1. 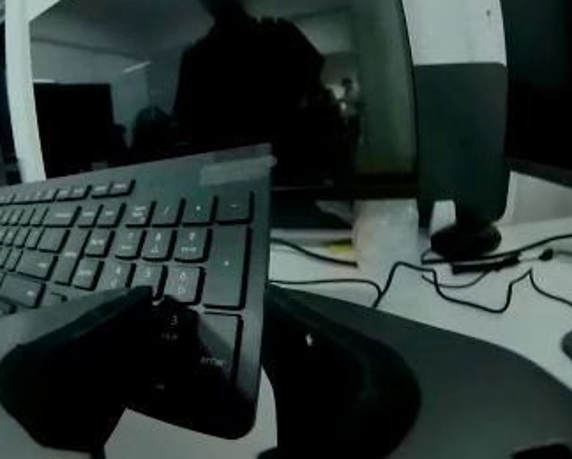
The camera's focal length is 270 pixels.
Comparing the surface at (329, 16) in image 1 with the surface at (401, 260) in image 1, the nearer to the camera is the surface at (329, 16) in image 1.
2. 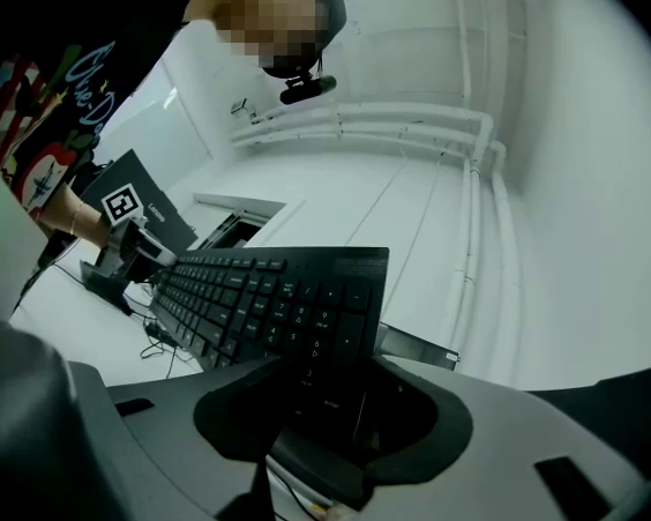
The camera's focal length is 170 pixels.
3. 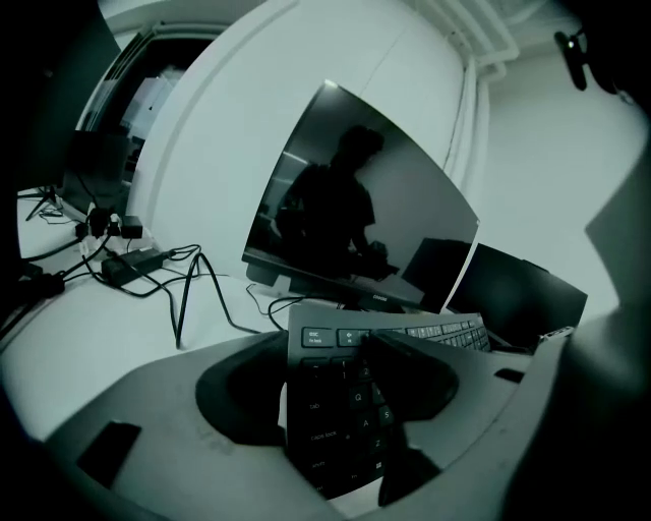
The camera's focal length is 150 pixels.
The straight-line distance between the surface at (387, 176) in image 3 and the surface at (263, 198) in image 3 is 23.0 cm.
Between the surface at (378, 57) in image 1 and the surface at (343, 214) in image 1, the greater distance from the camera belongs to the surface at (343, 214) in image 1.
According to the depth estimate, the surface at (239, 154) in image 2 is 258.1 cm from the camera.
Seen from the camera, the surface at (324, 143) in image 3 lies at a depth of 22.1 cm.
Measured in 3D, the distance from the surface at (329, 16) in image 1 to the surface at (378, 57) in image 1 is 6.7 cm.
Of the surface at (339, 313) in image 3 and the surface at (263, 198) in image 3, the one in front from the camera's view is the surface at (339, 313) in image 3.
